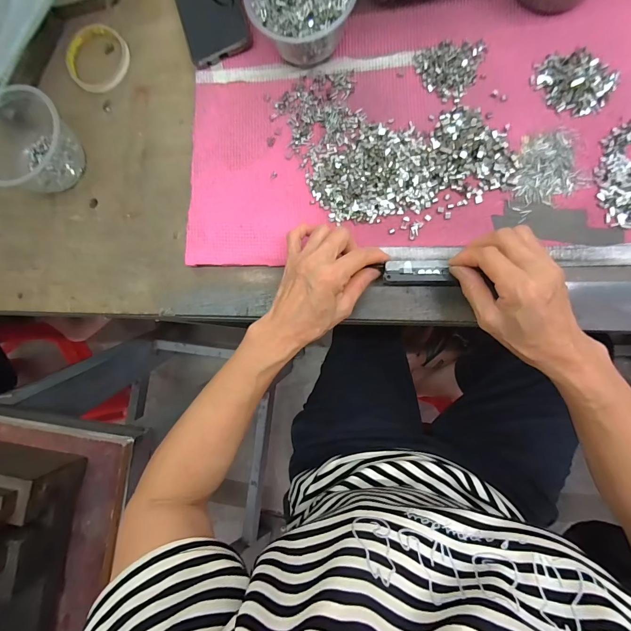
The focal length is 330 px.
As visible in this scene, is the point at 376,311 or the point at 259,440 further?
the point at 259,440

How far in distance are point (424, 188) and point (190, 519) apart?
0.401 metres

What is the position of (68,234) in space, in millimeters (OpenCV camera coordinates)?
(-309, -102, 420)

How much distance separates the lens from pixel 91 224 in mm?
418

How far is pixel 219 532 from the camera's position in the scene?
1044 millimetres

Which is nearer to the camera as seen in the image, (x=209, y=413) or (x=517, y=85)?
(x=209, y=413)

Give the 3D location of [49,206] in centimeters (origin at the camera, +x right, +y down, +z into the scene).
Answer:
(-33.7, -13.8, 42.4)

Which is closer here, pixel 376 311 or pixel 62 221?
pixel 376 311

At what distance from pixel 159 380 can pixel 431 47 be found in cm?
109.0

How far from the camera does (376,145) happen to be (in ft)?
1.196

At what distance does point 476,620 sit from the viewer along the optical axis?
19.6 cm

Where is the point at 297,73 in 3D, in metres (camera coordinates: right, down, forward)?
(-0.021, -0.282, 0.390)

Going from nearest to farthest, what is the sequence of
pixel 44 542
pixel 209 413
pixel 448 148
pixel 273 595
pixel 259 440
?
pixel 273 595 → pixel 209 413 → pixel 448 148 → pixel 44 542 → pixel 259 440

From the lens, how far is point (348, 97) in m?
0.379

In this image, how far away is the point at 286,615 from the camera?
204mm

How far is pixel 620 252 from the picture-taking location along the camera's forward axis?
0.333m

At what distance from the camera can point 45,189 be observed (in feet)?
1.375

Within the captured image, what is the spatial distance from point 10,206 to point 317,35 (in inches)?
16.82

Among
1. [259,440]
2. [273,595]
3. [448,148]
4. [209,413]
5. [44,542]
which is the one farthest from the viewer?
[259,440]

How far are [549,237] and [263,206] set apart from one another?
306mm

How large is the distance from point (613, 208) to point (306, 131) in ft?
1.075

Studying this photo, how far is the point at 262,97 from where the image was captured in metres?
0.393

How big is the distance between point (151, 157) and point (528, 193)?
43.7 cm
